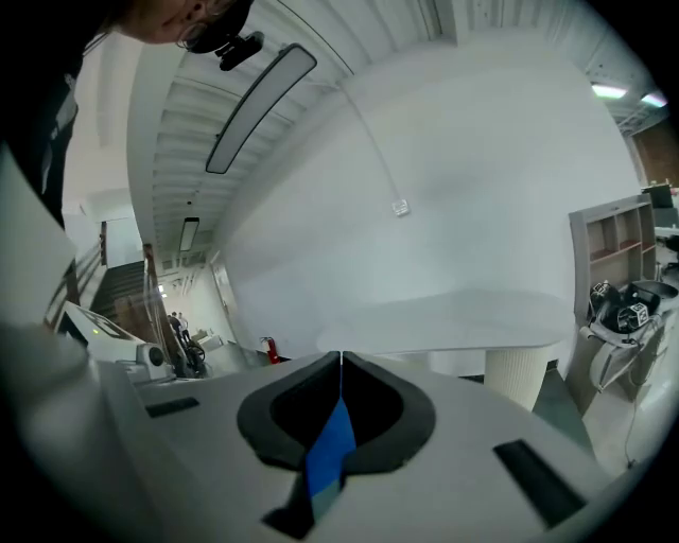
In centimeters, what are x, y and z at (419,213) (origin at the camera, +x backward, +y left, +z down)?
(-87.8, -47.2, -35.3)

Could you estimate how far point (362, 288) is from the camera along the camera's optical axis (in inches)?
46.62

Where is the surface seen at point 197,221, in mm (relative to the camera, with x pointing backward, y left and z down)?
(-1630, 1873, -668)

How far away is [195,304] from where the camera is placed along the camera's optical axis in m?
4.93

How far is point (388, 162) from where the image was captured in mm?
897

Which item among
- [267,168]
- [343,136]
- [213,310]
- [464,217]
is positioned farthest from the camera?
[213,310]

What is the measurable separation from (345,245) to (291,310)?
3.253ft

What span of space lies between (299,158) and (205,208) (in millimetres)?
1810

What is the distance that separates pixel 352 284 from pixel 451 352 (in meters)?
0.87

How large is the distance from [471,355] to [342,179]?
1553 mm

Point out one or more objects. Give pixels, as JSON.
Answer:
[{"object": "thin blue strip", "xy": [332, 447]}]

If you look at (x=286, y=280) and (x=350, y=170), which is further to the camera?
(x=286, y=280)

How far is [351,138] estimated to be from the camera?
0.97 meters

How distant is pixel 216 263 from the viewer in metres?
2.77

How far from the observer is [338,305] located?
4.374ft

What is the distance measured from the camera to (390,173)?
2.978ft

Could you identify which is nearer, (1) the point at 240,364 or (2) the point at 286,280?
(2) the point at 286,280

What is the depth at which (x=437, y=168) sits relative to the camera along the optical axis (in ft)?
2.49
